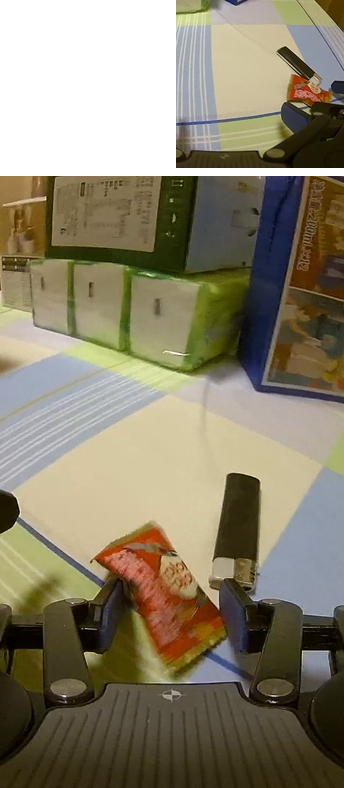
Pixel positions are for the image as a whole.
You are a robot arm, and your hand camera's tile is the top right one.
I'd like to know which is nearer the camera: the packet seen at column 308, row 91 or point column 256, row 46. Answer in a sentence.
In the comparison between the packet seen at column 308, row 91 and point column 256, row 46, the closer to the camera is the packet seen at column 308, row 91.

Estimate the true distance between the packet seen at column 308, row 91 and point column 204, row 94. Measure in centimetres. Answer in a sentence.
The straight-line distance between the packet seen at column 308, row 91 and point column 204, row 94 is 13.1 cm.

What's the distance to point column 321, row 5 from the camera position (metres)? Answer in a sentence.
The depth of point column 321, row 5 is 0.685 m.

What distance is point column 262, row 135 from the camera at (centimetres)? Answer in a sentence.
Point column 262, row 135 lies at roughly 19.3 cm from the camera.

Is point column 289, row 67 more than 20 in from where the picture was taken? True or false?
false

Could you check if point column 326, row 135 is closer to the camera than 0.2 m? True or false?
true

